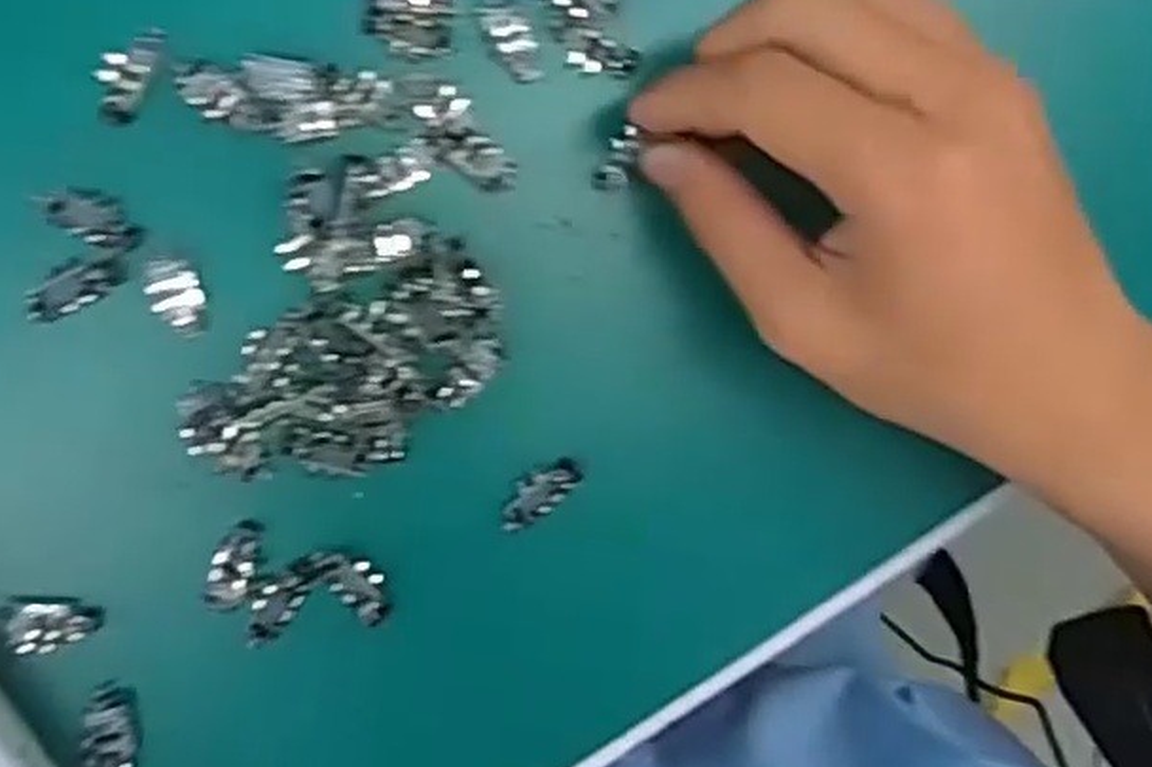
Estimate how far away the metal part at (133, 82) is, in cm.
30.2
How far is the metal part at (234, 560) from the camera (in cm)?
31.3
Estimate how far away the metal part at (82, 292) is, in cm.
30.3
